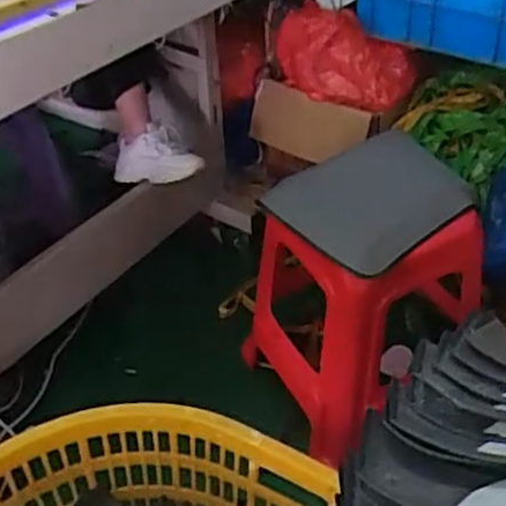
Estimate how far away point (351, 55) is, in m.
1.680
